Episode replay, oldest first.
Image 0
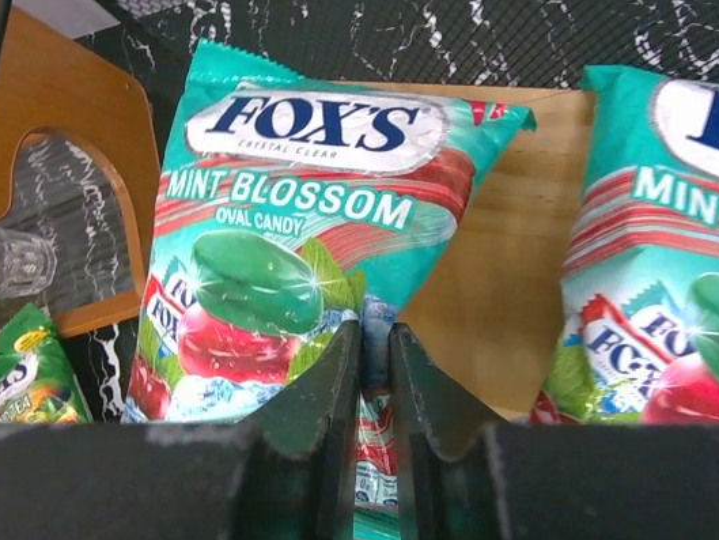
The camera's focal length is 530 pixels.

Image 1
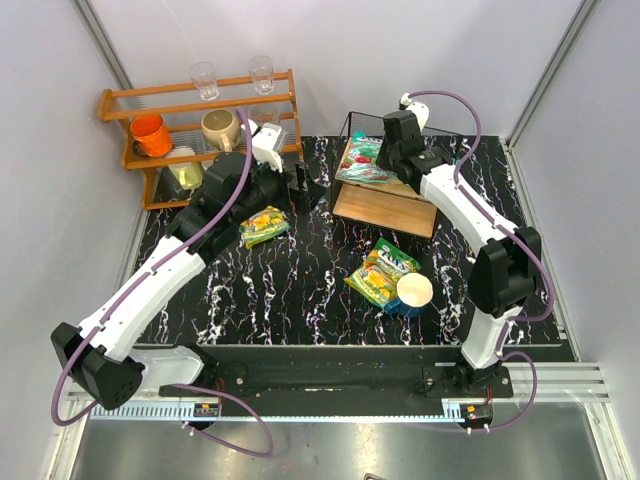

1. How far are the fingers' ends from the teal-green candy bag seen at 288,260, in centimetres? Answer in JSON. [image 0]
{"estimate_cm": 3.5}
